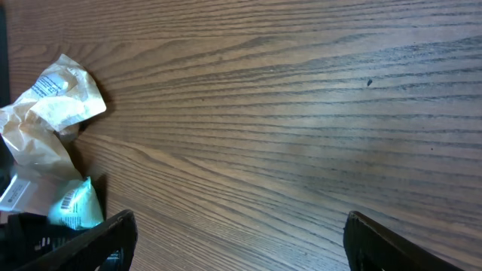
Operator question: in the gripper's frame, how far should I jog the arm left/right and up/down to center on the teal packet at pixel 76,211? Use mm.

left 205 mm, then down 144 mm

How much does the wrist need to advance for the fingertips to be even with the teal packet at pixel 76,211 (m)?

0.163 m

